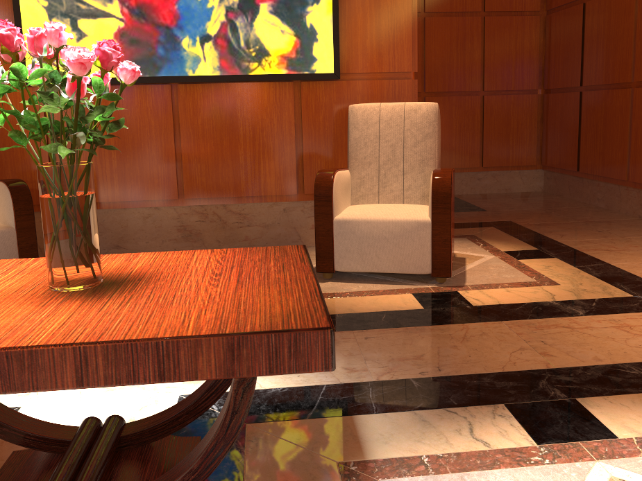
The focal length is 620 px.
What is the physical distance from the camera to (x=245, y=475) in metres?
1.62

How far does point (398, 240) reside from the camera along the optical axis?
3253mm

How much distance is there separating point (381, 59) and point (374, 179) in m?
0.93

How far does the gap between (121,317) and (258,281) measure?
0.34 m

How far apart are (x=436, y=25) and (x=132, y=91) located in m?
3.49

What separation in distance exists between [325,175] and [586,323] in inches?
58.9

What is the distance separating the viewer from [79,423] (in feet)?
6.29

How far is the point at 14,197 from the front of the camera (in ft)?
10.8

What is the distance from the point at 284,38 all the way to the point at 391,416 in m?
2.74

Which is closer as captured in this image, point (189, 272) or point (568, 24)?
point (189, 272)

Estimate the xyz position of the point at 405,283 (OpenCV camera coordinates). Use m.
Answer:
(0.45, 0.23, 3.30)

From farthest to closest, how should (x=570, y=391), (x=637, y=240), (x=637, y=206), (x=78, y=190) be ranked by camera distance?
(x=637, y=206) → (x=637, y=240) → (x=570, y=391) → (x=78, y=190)

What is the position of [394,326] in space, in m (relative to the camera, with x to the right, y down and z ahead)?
(0.32, 0.37, 2.66)

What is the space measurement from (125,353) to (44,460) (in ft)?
2.51

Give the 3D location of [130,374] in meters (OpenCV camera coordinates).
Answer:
(-0.34, 0.24, 1.11)

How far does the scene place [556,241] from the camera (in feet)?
13.8

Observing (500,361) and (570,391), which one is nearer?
(570,391)

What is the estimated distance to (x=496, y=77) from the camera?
6.31 meters

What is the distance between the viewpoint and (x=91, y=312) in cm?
126

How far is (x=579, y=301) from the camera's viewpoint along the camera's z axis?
2917mm

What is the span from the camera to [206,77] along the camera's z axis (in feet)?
12.7

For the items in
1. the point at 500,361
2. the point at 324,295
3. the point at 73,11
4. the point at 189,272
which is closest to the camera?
the point at 189,272

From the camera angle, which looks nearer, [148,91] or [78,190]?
[78,190]
